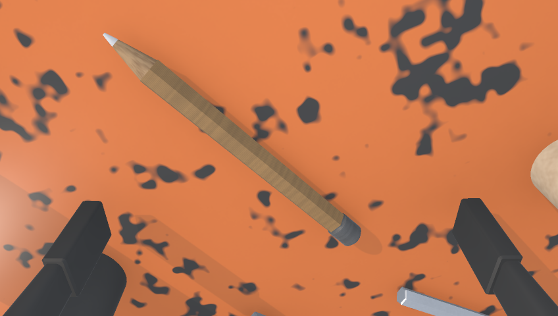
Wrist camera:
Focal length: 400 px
The straight-line distance between the gripper tips and the pencil at <235, 141> is 2.6 cm.
The lateral shift required before the jaws line up with the hex key at <431, 304> is 5.0 cm to the right.
Lining my fingers up with the spot at pixel <35, 209> takes a sideways move of 7.2 cm to the left.
In the plane at right angles to the fingers, the tool must move to align with the spot at pixel <4, 186> by 7.9 cm to the left and 0.5 cm up.
The z-distance from the camera to the hex key at <431, 304> is 13.3 cm.
In the photo, the spot at pixel <23, 129> is found to the left of the gripper.
The approach-axis offset between the TCP and the spot at pixel <35, 209> is 0.7 cm.
